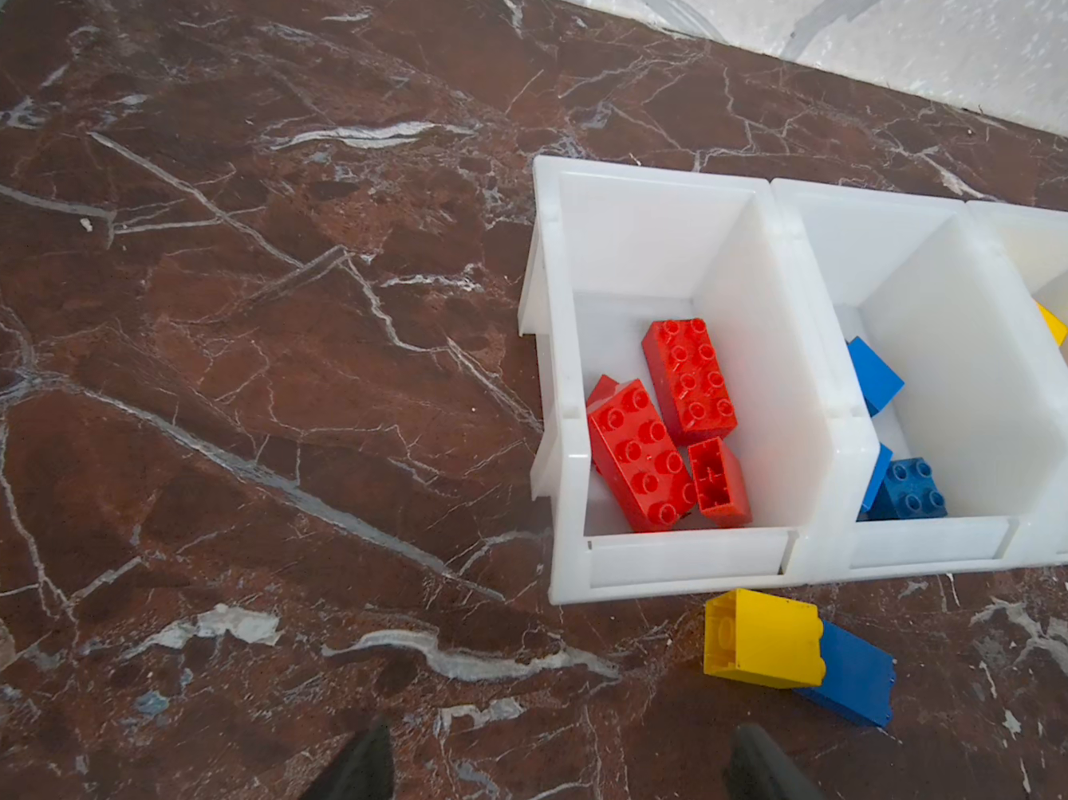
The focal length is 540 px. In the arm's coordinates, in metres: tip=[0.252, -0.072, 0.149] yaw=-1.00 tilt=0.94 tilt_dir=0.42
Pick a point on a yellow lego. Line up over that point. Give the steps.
Yellow lego: at (762, 631)
Going straight down, the gripper lands at: (483, 745)
Error right in the picture ≈ 0.112 m
Error up in the picture ≈ 0.040 m
Picture right, in the arm's axes = (cos(yaw), sin(yaw)) = (cos(-1.00), sin(-1.00)) = (0.540, -0.841)
Picture up, in the arm's axes = (-sin(yaw), cos(yaw)) = (0.841, 0.540)
Move = error right * picture right + error up * picture up = 0.112 * (0.540, -0.841) + 0.040 * (0.841, 0.540) = (0.094, -0.073) m
Target = tip + move = (0.252, -0.072) + (0.094, -0.073) = (0.346, -0.145) m
Distance to move = sqrt(0.094^2 + (-0.073)^2) = 0.119 m
Lined up to begin with (within 0.02 m)? 0.119 >= 0.02, so no
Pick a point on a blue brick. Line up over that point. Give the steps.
Blue brick: at (910, 499)
Going straight down, the gripper lands at: (483, 745)
Error right in the picture ≈ 0.212 m
Error up in the picture ≈ 0.105 m
Picture right, in the arm's axes = (cos(yaw), sin(yaw)) = (cos(-1.00), sin(-1.00)) = (0.540, -0.841)
Picture up, in the arm's axes = (-sin(yaw), cos(yaw)) = (0.841, 0.540)
Move = error right * picture right + error up * picture up = 0.212 * (0.540, -0.841) + 0.105 * (0.841, 0.540) = (0.203, -0.122) m
Target = tip + move = (0.252, -0.072) + (0.203, -0.122) = (0.455, -0.194) m
Distance to move = sqrt(0.203^2 + (-0.122)^2) = 0.237 m
Lined up to begin with (within 0.02 m)? 0.237 >= 0.02, so no
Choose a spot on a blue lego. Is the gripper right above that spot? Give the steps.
Blue lego: at (862, 671)
Going straight down, the gripper lands at: (483, 745)
Error right in the picture ≈ 0.170 m
Error up in the picture ≈ 0.026 m
Picture right, in the arm's axes = (cos(yaw), sin(yaw)) = (cos(-1.00), sin(-1.00)) = (0.540, -0.841)
Picture up, in the arm's axes = (-sin(yaw), cos(yaw)) = (0.841, 0.540)
Move = error right * picture right + error up * picture up = 0.170 * (0.540, -0.841) + 0.026 * (0.841, 0.540) = (0.114, -0.129) m
Target = tip + move = (0.252, -0.072) + (0.114, -0.129) = (0.366, -0.201) m
Distance to move = sqrt(0.114^2 + (-0.129)^2) = 0.172 m
Lined up (within 0.02 m)? 0.172 >= 0.02, so no
